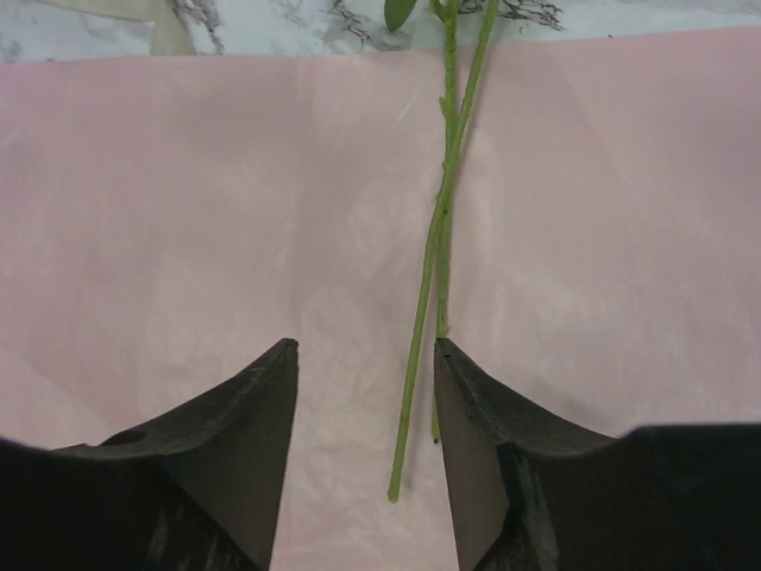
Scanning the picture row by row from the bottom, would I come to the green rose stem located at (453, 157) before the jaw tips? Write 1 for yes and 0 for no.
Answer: 0.
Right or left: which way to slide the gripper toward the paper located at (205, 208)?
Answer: Left.
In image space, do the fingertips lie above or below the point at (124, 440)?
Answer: Above.
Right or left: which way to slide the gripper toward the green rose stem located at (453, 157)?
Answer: Right.
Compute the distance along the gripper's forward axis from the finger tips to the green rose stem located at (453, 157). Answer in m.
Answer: 0.13 meters.
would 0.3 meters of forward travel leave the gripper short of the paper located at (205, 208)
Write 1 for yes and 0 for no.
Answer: 0
